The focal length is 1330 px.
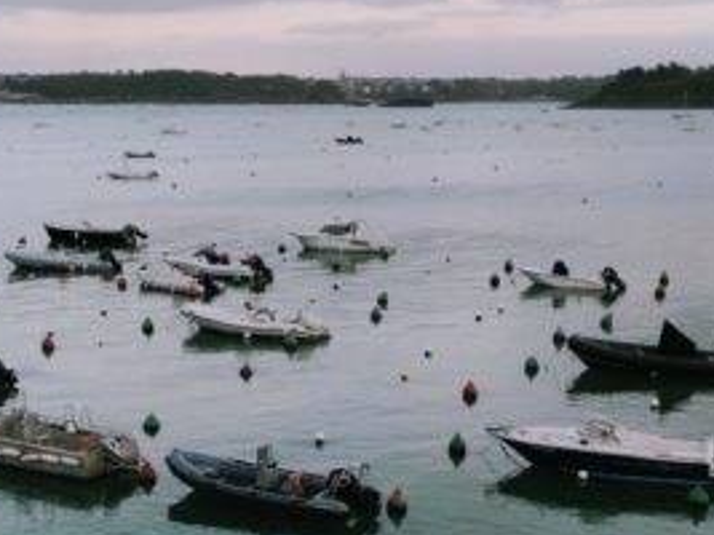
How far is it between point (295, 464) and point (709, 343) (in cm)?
2947

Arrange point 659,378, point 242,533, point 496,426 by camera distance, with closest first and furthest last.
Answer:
point 242,533 → point 496,426 → point 659,378

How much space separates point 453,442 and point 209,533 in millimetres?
11109

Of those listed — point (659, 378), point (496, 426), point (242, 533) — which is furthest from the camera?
point (659, 378)

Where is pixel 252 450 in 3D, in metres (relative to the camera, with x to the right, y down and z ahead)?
(-3.72, 6.54, 47.07)

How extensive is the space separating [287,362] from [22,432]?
20268 millimetres

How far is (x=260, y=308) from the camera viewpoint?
6890 cm

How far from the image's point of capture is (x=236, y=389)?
5721 centimetres

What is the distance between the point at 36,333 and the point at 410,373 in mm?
22168

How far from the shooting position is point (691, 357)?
191 ft

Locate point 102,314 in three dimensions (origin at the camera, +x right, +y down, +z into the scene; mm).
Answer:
(-14552, 2709, 76098)

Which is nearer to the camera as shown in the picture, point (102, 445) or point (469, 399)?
point (102, 445)

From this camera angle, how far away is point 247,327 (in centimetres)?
6686

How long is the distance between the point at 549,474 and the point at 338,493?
9049mm

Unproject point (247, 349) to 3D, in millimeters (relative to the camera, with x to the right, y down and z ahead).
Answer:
(-5425, 4059, 65703)

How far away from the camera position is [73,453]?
42350 mm

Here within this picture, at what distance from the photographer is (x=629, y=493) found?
42378 millimetres

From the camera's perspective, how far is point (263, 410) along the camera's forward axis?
2090 inches

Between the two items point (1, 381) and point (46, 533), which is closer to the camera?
point (46, 533)

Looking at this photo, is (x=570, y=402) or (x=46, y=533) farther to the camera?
(x=570, y=402)

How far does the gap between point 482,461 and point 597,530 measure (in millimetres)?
7295

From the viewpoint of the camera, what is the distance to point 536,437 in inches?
1727

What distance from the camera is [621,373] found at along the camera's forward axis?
60.2m
